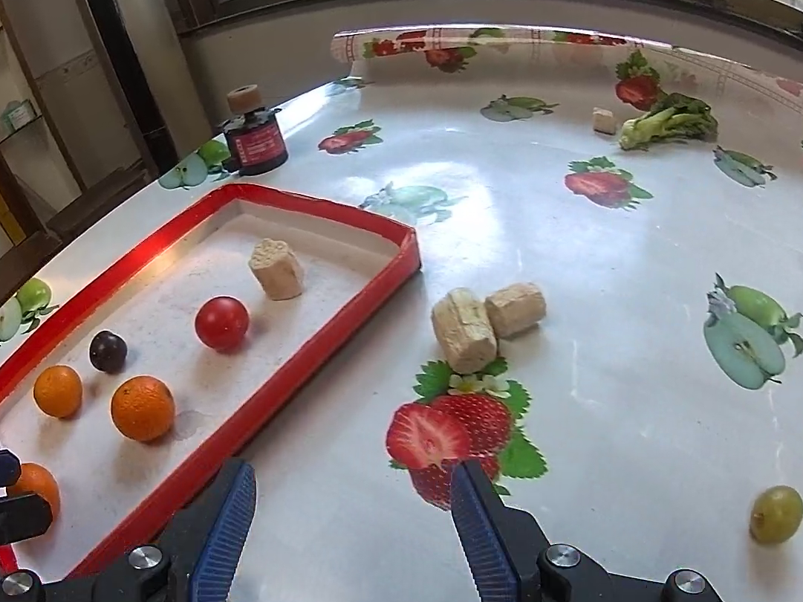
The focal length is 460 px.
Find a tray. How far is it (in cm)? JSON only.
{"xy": [121, 487], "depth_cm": 21.8}
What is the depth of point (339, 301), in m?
0.278
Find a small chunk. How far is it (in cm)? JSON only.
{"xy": [273, 263], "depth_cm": 26.8}
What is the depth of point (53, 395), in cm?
24.4
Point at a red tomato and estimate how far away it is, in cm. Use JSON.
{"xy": [220, 323], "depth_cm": 25.3}
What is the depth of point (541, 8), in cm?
91.5
